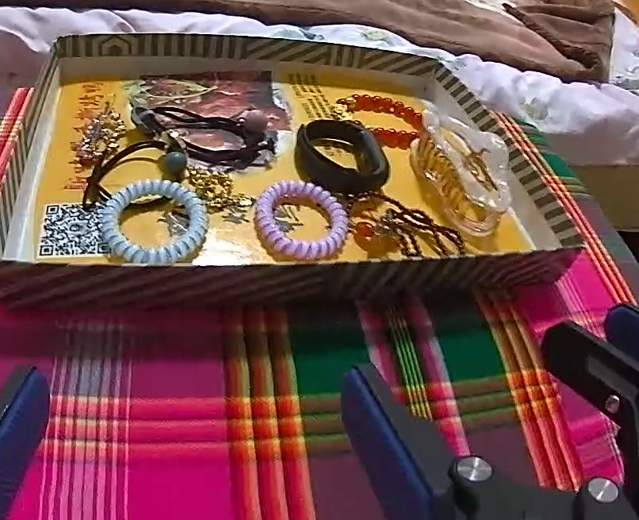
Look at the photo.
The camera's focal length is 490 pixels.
Input: Is the desk @ (x=165, y=479) farther from the camera than the tray @ (x=506, y=269), or is it the other way around?
Output: The tray.
Input: How far is the spot at pixel (x=614, y=262) from me, looking through this camera? No need to be exact.
Output: 34 cm.
Input: How far away from the viewer does the spot at pixel (x=109, y=156) sit? No need to be exact.
Output: 26 cm.
Input: Is the spot at pixel (x=579, y=52) nearer to the point the photo was taken from than the spot at pixel (x=93, y=335)? Write 1 for yes and 0 for no.
Output: 0
Input: I want to know how far the desk @ (x=165, y=479) is from the tray @ (x=506, y=269). No need to be exact.
Output: 20 cm.
Input: Camera-to-spot at pixel (x=11, y=298) range? No need to be exact.
Output: 18 cm.
Input: Is it the spot at pixel (x=153, y=448) or the spot at pixel (x=313, y=1) that's farther from the camera?
Output: The spot at pixel (x=313, y=1).
Input: How far are the spot at pixel (x=579, y=52) and the spot at pixel (x=614, y=262) from each other? No need to be exact.
Output: 78 cm.
